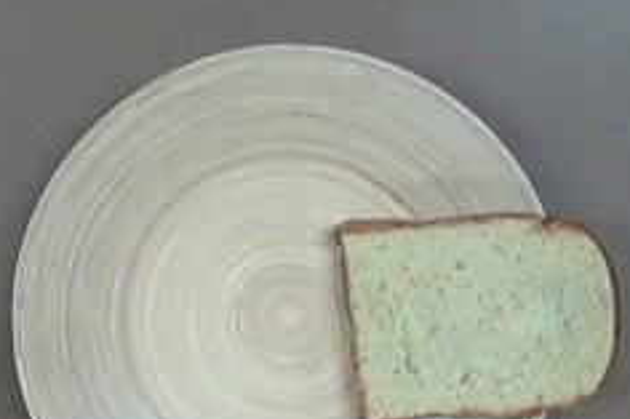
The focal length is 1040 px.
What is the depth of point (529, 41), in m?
0.574
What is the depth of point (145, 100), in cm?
54.6
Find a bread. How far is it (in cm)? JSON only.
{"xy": [484, 316], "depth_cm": 54.6}
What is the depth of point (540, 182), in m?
0.587
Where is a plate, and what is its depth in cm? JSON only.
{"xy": [180, 342], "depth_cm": 59.3}
